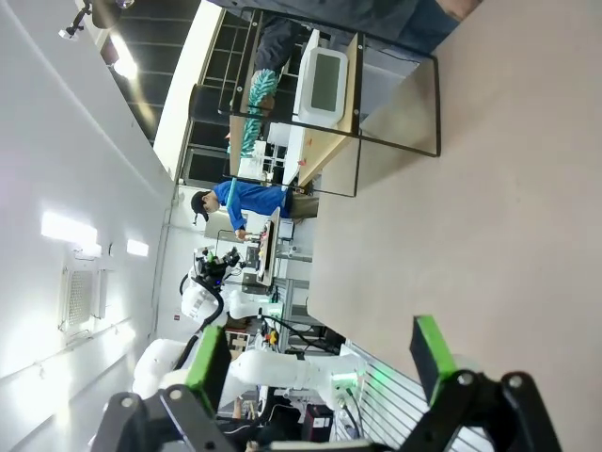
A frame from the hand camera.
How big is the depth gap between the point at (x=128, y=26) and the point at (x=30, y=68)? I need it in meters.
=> around 3.52 metres
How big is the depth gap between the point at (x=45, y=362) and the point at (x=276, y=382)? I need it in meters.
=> around 1.00 metres
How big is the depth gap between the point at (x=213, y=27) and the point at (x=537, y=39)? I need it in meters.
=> around 5.22 metres
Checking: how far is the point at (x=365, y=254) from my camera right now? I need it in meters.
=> around 0.79 metres
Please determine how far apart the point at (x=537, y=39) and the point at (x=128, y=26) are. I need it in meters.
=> around 6.97 metres
